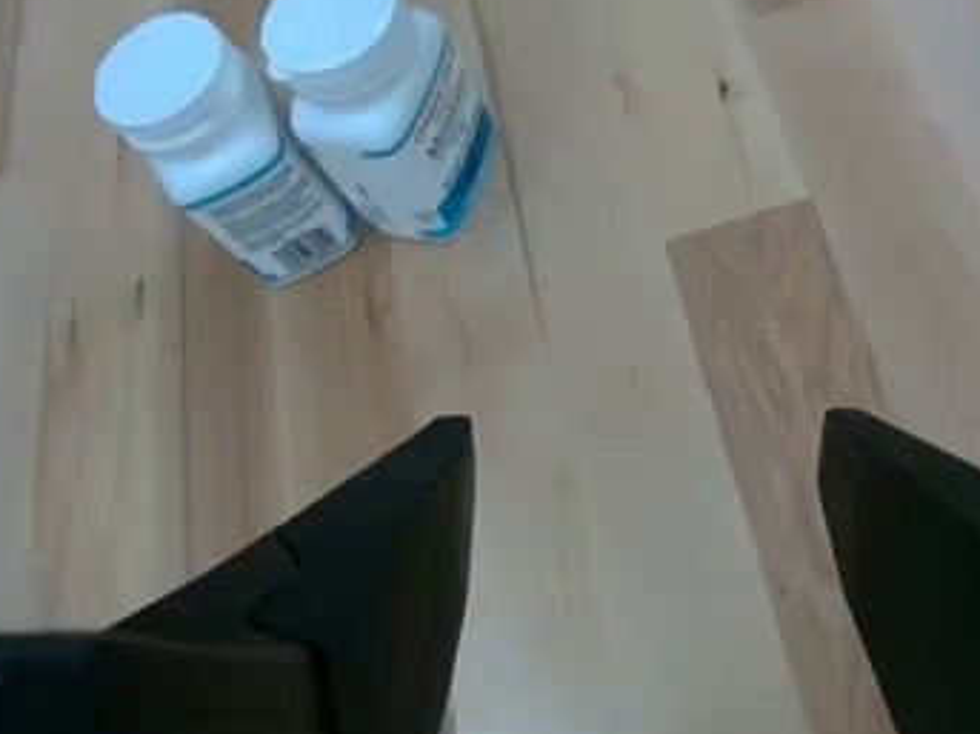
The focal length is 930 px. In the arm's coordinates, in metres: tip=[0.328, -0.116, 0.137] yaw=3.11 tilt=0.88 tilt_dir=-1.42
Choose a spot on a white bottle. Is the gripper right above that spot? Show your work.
White bottle: at (181, 89)
Spot straight below the gripper: (724, 642)
Gap right in the picture ≈ -0.126 m
Gap up in the picture ≈ 0.131 m
Picture right, in the arm's axes = (cos(yaw), sin(yaw)) = (cos(3.11), sin(3.11)) = (-1.000, 0.032)
Picture up, in the arm's axes = (-sin(yaw), cos(yaw)) = (-0.032, -1.000)
Move = gap right × picture right + gap up × picture up = -0.126 × (-1.000, 0.032) + 0.131 × (-0.032, -1.000) = (0.122, -0.135) m
New position = tip + move = (0.328, -0.116) + (0.122, -0.135) = (0.450, -0.251) m
Distance to move = √(0.122² + (-0.135)²) = 0.182 m
Lined up (within 0.02 m)? 0.182 ≥ 0.02, so no
